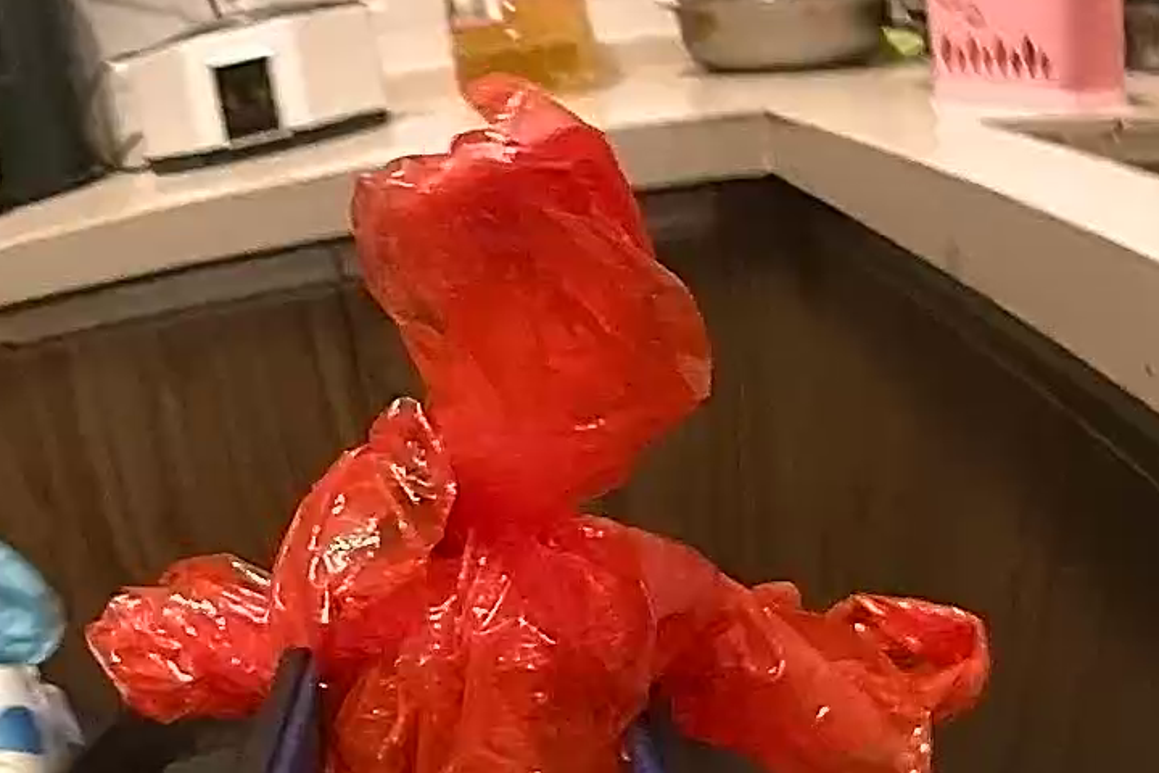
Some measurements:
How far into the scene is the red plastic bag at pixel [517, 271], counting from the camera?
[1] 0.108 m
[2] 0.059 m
[1] 0.108 m
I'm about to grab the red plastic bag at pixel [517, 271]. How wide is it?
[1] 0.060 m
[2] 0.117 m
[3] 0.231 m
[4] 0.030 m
[4] 0.030 m
